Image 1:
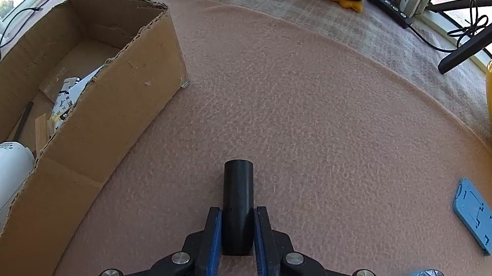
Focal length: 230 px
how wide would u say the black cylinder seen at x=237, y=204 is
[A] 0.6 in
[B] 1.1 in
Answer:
A
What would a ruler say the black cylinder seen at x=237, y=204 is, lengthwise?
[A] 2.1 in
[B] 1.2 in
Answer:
A
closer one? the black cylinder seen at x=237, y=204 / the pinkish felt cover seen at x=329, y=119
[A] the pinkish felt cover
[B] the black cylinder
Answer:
B
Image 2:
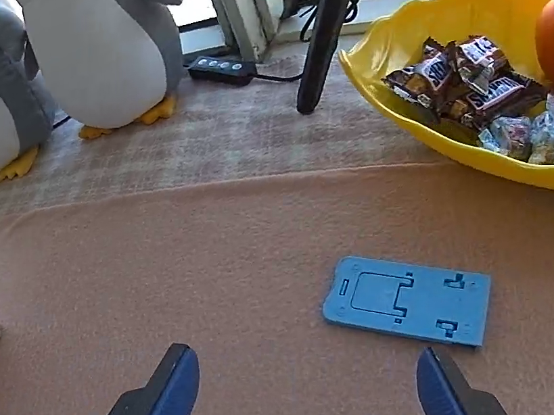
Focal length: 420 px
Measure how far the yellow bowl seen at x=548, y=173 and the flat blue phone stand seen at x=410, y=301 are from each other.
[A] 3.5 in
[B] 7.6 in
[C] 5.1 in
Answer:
A
